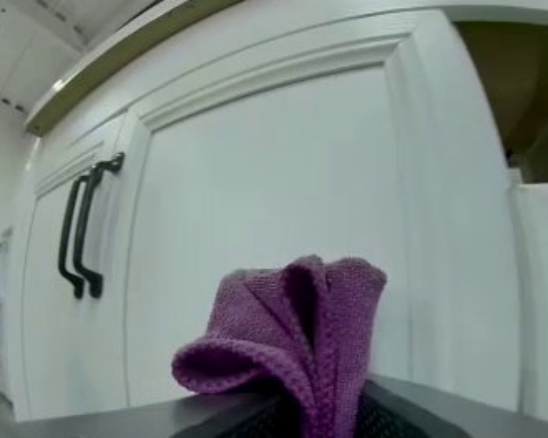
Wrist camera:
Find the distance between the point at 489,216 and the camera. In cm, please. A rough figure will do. The camera is 9 cm from the point at 489,216.
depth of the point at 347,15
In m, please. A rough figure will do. Approximately 0.16 m.
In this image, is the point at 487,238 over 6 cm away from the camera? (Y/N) Y
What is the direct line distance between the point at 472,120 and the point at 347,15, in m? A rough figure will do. Somewhere around 0.12 m.
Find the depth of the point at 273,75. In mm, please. Depth: 168 mm.
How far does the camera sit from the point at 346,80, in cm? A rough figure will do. Roughly 15 cm.
